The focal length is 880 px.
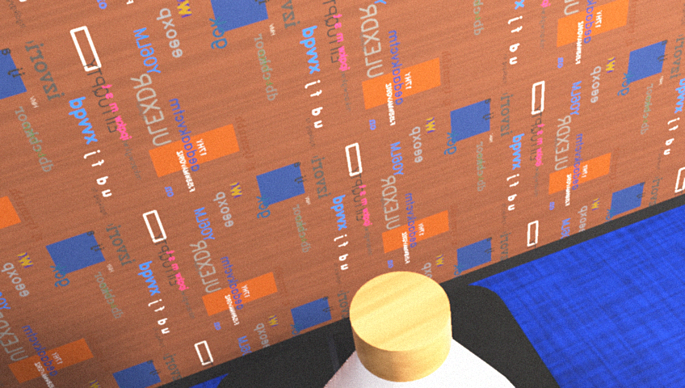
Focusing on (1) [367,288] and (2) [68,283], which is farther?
(2) [68,283]

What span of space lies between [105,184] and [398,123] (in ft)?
0.444

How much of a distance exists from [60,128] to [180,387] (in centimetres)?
18.5

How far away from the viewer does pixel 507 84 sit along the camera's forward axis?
419 mm

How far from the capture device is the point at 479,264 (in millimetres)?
500

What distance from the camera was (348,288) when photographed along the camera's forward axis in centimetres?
47.4

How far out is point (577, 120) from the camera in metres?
0.452

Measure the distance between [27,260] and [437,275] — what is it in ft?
0.720

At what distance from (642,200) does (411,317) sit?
29.9cm

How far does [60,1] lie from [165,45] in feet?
0.143

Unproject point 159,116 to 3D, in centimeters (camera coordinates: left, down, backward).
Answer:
(7.6, -3.2, -36.3)

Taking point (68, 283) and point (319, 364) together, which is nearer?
point (68, 283)

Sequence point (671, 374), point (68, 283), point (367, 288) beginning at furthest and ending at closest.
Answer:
point (671, 374) → point (68, 283) → point (367, 288)

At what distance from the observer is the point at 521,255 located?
0.508 metres

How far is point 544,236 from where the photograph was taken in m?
0.504

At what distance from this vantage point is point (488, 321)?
2.057 feet

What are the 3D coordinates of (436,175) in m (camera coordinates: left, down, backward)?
(-0.047, -0.009, -0.442)

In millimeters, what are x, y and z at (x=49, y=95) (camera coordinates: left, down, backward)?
(113, -38, -340)

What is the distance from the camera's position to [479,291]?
64.8 centimetres

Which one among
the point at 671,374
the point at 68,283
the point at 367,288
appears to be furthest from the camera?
the point at 671,374

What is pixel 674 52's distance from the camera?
0.445 meters
